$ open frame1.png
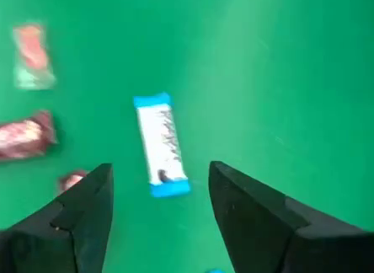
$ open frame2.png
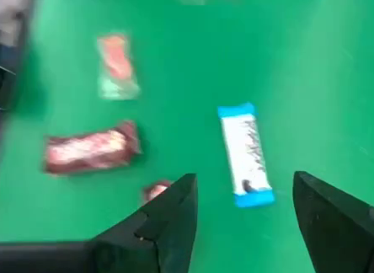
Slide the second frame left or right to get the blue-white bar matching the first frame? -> Left
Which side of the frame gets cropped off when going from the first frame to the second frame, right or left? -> Right
